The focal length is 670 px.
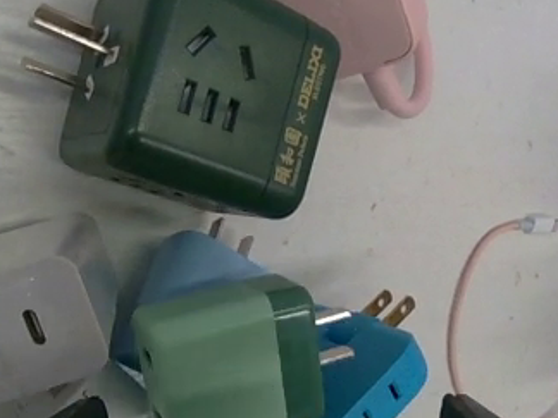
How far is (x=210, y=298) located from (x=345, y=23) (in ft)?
0.332

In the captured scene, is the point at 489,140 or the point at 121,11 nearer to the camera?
the point at 121,11

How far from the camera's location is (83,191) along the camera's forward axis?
215 mm

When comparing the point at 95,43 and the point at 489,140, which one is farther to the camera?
the point at 489,140

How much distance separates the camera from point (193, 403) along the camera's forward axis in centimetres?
16.6

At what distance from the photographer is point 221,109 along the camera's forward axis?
0.175 meters

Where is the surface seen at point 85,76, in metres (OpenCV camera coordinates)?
(-0.054, -0.037, 0.198)

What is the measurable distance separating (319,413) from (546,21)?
23.7 cm

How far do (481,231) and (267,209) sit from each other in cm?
16.0

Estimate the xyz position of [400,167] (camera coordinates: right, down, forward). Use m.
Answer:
(0.051, -0.017, 0.283)

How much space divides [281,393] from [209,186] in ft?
0.189

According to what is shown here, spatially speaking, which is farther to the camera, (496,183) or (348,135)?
(496,183)

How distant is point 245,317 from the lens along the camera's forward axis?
0.555ft

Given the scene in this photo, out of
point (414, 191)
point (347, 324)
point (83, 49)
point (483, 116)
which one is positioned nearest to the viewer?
point (83, 49)

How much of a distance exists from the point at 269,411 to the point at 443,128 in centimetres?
16.8

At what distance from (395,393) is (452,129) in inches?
5.40

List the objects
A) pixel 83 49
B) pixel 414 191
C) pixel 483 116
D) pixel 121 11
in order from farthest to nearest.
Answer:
pixel 483 116
pixel 414 191
pixel 83 49
pixel 121 11

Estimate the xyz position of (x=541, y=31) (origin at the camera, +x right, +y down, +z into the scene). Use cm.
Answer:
(12.5, -8.4, 32.5)

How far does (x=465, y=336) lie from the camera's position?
1.018ft

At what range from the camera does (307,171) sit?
0.626 feet

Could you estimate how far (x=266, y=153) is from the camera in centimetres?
18.3

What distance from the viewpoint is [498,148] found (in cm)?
31.4

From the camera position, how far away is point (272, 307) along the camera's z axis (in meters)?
0.172
